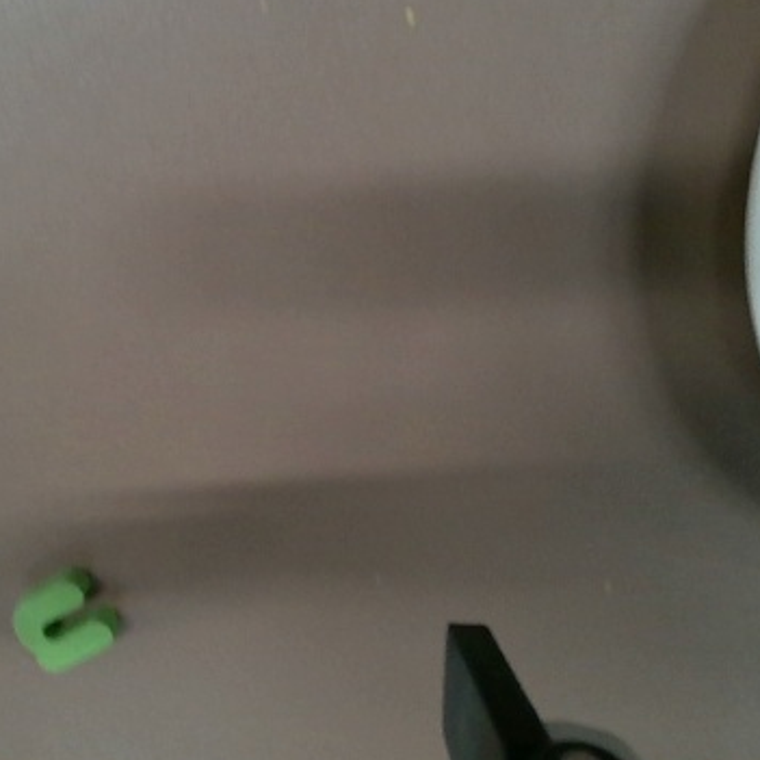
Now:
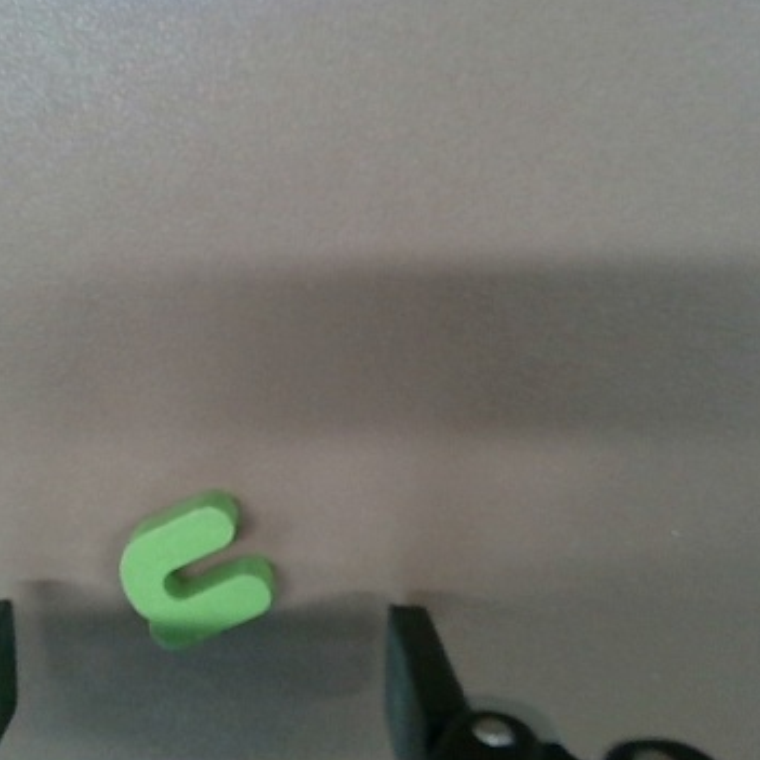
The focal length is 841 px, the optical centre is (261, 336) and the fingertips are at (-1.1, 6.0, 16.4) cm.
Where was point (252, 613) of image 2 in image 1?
[102, 646]
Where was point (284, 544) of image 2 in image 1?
[122, 597]
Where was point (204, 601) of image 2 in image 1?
[70, 641]
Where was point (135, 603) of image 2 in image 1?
[25, 644]
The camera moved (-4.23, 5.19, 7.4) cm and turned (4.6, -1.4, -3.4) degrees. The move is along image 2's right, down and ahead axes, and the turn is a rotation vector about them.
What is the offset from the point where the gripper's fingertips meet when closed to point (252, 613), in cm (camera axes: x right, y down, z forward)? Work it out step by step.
Same point in image 1: (102, 646)
Lens distortion: small
Without the rotation = (102, 646) rotated by (-4.6, 1.4, 3.4) degrees = (98, 714)
Shift in x = 98 - 252 = -154 px
Pixels from centre = 98 - 261 = -163 px
Depth = (focal length * move right - pixels from centre * move ahead) / shift = (841 * (-4.23) - (-163) * 7.4) / (-154) = (-3557.43 - (-1206.2)) / (-154) = -2351.23 / (-154) = 15.3 cm
Right of the camera = (x - centre x) * depth / focal length = (252 - 261) * 15.3 / 841 = -0.2 cm
Down from the camera = (y - centre y) * depth / focal length = (613 - 336) * 15.3 / 841 = 5.0 cm
From the fingertips = (right, down, depth) - fingertips = (-0.2, 5.0, 15.3) - (-1.1, 6.0, 16.4) = (0.9, -1.0, -1.1) cm
Would the fingertips close on that exact spot? maybe
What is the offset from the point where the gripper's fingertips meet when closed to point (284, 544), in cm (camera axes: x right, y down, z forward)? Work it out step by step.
Same point in image 1: (122, 597)
Lens distortion: small
Without the rotation = (122, 597) rotated by (-4.6, 1.4, 3.4) degrees = (122, 663)
Shift in x = 122 - 284 = -162 px
Pixels from centre = 122 - 261 = -139 px
Depth = (focal length * move right - pixels from centre * move ahead) / shift = (841 * (-4.23) - (-139) * 7.4) / (-162) = (-3557.43 - (-1028.6)) / (-162) = -2528.83 / (-162) = 15.6 cm
Right of the camera = (x - centre x) * depth / focal length = (284 - 261) * 15.6 / 841 = 0.4 cm
Down from the camera = (y - centre y) * depth / focal length = (544 - 336) * 15.6 / 841 = 3.9 cm
From the fingertips = (right, down, depth) - fingertips = (0.4, 3.9, 15.6) - (-1.1, 6.0, 16.4) = (1.5, -2.1, -0.8) cm
Would the fingertips close on that exact spot? no
